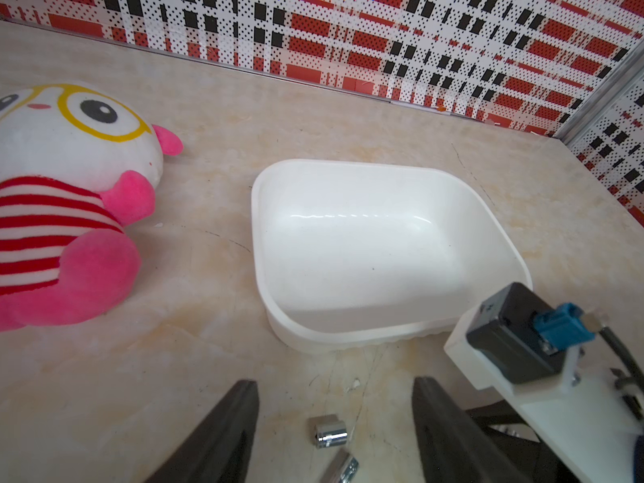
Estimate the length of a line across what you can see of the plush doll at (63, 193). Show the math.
Physical span ~ 16.1 cm
Edges: (63, 83), (63, 324)
Span in pixels = 324 - 83 = 241 px
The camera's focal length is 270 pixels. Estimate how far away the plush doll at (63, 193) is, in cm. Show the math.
Distance from the camera = focal length * physical span / span in pixels = 270 * 16.1 / 241 = 18.0 cm
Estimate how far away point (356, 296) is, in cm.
26.3
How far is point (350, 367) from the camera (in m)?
0.225
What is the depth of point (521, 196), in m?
0.464
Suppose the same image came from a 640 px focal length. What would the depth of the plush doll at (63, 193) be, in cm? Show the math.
Distance from the camera = focal length * physical span / span in pixels = 640 * 16.1 / 241 = 42.8 cm
